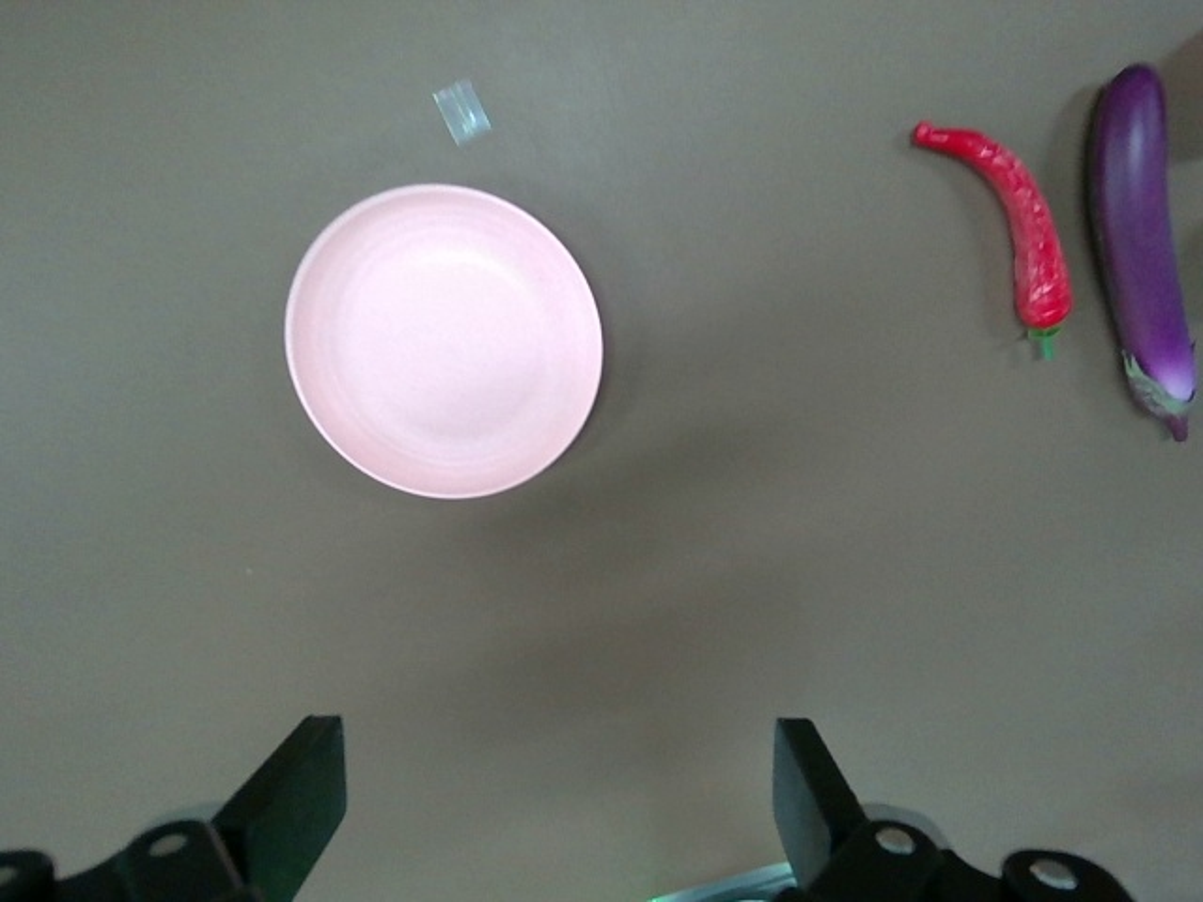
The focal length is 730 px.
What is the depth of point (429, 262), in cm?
45.6
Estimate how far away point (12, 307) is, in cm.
46.2
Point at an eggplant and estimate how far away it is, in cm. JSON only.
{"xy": [1143, 237], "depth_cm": 45.3}
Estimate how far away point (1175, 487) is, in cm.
53.5
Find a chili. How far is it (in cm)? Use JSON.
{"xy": [1015, 217], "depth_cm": 46.2}
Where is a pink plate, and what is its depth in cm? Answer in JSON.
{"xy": [444, 337], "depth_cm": 47.1}
